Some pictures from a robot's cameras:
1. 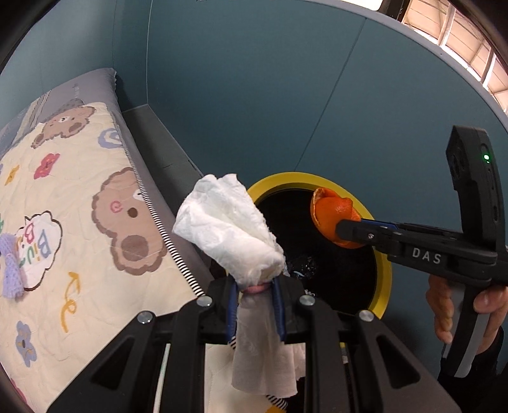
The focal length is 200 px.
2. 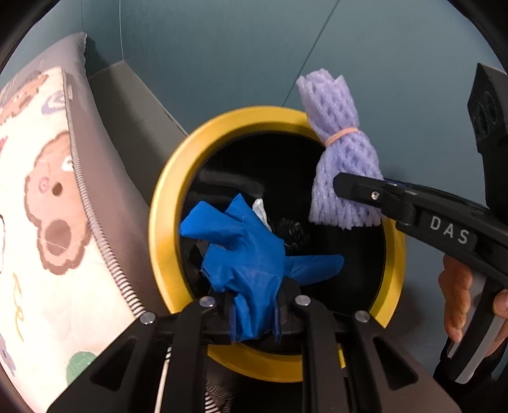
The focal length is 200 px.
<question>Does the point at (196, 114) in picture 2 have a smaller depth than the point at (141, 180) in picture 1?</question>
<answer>Nope.</answer>
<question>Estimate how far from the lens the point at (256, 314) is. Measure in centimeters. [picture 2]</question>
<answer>7.7</answer>
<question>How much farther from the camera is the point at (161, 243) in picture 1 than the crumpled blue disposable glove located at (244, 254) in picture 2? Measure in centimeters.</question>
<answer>14.1</answer>
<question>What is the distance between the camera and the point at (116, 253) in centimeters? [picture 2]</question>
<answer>14.4</answer>
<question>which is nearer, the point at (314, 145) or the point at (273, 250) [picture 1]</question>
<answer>point at (273, 250)</answer>
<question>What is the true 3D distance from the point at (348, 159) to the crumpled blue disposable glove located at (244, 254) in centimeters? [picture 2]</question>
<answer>10.7</answer>
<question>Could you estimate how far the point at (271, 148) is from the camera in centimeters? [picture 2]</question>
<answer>23.6</answer>
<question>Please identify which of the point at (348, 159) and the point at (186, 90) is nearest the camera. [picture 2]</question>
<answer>point at (348, 159)</answer>
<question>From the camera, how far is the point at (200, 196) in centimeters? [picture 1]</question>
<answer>10.9</answer>
